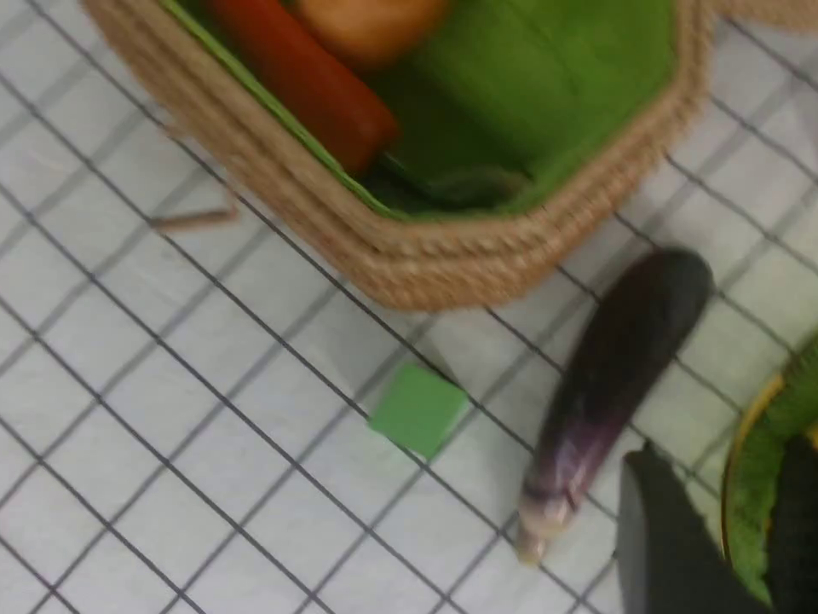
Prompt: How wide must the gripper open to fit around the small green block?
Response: about 3.2 cm

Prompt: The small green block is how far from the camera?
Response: about 34.1 cm

